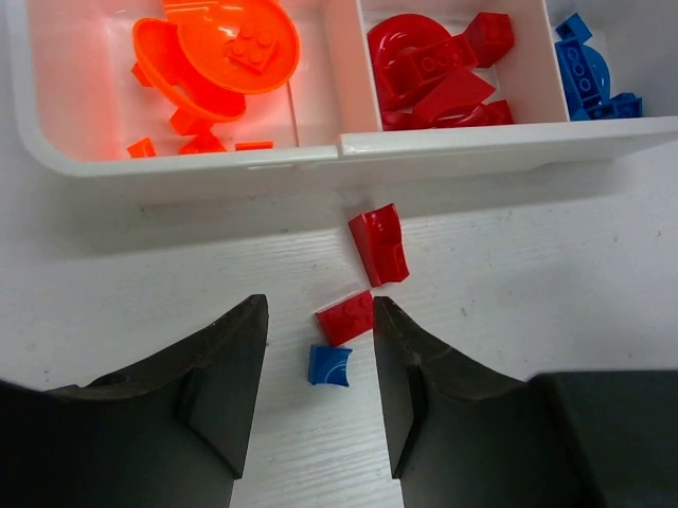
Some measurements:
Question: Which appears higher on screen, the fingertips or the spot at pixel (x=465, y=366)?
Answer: the fingertips

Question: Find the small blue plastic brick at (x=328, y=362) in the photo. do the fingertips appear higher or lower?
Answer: higher

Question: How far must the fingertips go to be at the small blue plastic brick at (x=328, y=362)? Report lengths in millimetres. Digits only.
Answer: 33

